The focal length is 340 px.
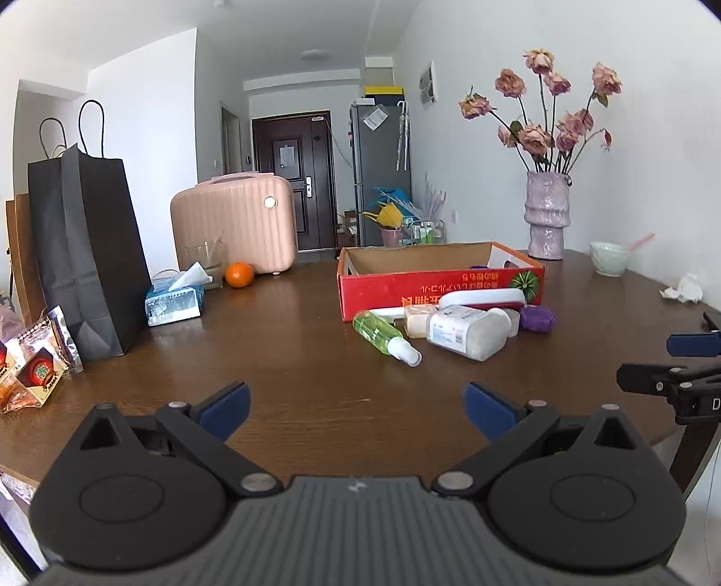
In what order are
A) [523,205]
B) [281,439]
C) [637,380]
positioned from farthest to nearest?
[523,205]
[281,439]
[637,380]

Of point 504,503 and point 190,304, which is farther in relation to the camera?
point 190,304

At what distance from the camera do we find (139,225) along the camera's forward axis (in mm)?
2580

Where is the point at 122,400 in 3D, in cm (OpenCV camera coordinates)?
(-27.1, 11.4, 30.6)

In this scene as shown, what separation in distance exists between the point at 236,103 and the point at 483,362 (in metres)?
4.543

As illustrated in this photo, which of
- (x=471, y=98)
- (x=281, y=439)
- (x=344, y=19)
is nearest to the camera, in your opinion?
(x=281, y=439)

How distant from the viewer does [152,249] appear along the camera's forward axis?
8.766 ft

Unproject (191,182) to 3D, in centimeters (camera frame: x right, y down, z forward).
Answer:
(-144.3, -102.3, 253.6)

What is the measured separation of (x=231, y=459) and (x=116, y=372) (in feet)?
1.398

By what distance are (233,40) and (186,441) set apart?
3.819 meters

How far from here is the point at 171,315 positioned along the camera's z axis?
1.706ft

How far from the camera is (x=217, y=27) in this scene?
2128mm

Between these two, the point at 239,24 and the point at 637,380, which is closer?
the point at 637,380

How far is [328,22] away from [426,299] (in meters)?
3.289

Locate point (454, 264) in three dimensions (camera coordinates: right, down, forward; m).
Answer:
(0.204, -0.077, 0.688)

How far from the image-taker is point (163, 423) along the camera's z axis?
0.077m

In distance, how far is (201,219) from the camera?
703mm

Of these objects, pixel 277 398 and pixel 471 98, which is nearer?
pixel 277 398

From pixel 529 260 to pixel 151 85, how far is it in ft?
10.920

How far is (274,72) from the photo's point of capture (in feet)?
11.957

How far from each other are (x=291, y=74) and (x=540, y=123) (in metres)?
4.075

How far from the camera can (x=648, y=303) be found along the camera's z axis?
46.0 cm

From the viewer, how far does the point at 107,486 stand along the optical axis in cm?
4.6
